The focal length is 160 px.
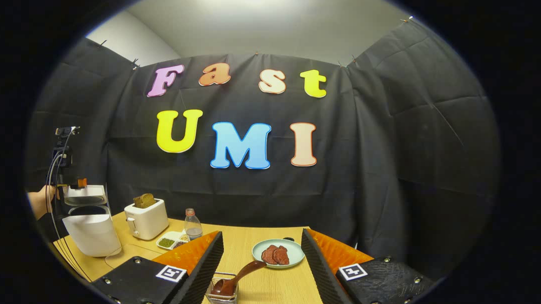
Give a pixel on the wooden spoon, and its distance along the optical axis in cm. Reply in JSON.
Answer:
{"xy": [236, 279], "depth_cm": 23.0}

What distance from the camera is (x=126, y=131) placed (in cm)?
79.8

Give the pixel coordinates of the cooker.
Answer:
(91,232)

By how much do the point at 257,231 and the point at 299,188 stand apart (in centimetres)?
37.0

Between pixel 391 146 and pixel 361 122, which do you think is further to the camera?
pixel 361 122

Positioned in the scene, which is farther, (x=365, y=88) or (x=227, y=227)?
(x=365, y=88)

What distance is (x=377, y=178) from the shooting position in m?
0.68

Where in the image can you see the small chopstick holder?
(222, 294)

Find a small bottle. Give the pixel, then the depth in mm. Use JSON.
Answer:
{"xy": [192, 225], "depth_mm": 429}

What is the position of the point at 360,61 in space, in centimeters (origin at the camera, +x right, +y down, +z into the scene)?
(69.3, -80.4, 89.8)

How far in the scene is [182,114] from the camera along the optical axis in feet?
2.96

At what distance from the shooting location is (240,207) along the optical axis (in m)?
0.87

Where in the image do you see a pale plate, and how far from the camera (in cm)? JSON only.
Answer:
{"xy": [296, 254], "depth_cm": 46.2}

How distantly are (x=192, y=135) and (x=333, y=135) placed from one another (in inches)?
34.55

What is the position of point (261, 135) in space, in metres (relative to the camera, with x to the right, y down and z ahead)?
(-0.055, -0.113, 0.935)

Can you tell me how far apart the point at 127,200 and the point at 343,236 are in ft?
4.82

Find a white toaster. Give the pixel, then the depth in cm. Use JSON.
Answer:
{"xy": [146, 217], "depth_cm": 45.1}

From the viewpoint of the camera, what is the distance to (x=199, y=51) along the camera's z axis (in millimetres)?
1888

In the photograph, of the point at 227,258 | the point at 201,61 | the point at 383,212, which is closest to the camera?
the point at 227,258

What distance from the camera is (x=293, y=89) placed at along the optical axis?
1.01m

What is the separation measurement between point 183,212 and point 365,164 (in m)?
1.13

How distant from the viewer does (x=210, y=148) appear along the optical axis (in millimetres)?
901

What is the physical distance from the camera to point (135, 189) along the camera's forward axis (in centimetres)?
78.6
